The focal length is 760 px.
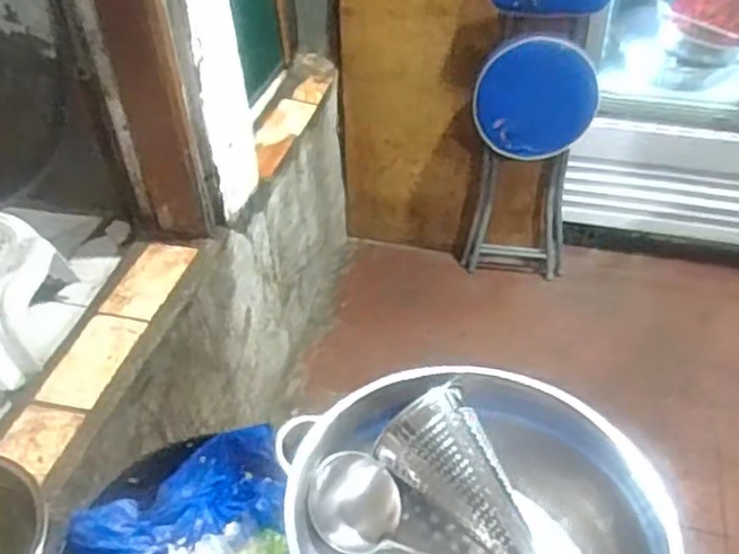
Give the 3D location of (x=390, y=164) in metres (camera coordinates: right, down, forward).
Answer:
(0.059, -0.311, 2.144)

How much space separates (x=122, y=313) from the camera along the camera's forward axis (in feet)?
4.24

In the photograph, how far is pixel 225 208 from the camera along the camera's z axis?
4.705 ft

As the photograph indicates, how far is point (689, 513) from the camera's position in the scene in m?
1.56

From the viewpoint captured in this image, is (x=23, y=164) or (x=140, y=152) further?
(x=23, y=164)

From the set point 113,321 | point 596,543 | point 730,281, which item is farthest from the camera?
point 730,281

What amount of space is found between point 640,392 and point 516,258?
50.4 centimetres

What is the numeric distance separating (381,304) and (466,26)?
2.478ft

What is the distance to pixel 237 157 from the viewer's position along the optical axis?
1475 mm

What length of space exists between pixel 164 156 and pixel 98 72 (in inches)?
6.71

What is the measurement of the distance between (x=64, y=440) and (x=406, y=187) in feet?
4.32

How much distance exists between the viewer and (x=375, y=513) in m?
0.72

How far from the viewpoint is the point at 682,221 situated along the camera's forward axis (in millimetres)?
2069

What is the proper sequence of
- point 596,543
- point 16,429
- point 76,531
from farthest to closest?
point 16,429 → point 76,531 → point 596,543

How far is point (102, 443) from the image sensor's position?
111.8 cm

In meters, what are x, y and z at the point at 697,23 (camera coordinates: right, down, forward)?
(0.775, -0.595, 1.827)

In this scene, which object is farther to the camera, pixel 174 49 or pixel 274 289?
pixel 274 289

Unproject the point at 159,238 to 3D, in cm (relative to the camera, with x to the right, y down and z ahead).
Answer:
(-40.3, -7.1, 146.4)

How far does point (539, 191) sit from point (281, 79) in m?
0.75

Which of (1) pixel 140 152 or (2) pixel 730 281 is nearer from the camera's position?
(1) pixel 140 152

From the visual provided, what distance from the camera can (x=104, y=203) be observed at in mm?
1617

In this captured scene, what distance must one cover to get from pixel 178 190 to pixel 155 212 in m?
0.08

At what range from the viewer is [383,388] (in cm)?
76.5
